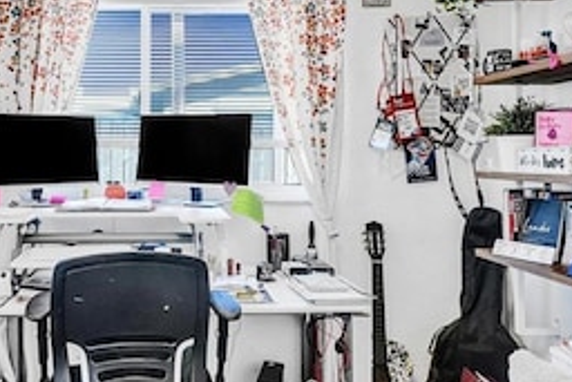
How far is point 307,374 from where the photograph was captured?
3.08 meters

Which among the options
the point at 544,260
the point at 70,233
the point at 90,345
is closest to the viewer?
the point at 90,345

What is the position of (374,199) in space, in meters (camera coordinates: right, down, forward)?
(0.40, 0.03, 3.16)

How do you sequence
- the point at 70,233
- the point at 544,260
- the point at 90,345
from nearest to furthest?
the point at 90,345
the point at 544,260
the point at 70,233

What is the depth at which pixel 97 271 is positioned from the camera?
1.76 meters

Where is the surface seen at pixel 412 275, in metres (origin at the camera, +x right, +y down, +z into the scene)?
(0.58, 0.40, 3.23)

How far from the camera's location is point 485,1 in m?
2.92

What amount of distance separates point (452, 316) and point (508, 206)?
2.63 feet

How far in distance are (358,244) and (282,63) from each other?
0.96 metres

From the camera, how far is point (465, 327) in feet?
9.91

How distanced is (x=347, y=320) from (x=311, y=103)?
3.55ft

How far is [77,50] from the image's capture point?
2728 mm

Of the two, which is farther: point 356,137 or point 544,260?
point 356,137

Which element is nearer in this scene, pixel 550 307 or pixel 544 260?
pixel 544 260

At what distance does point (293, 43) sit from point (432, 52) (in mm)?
697

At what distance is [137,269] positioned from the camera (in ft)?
5.92

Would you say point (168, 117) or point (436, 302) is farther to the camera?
point (436, 302)

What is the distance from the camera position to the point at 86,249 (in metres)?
2.71

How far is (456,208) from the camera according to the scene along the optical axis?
3.25m

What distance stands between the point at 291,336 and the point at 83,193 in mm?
1224

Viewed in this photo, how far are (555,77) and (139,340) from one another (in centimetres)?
186

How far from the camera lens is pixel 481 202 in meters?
3.24

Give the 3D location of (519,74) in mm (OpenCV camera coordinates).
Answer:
(840, -447, 2500)
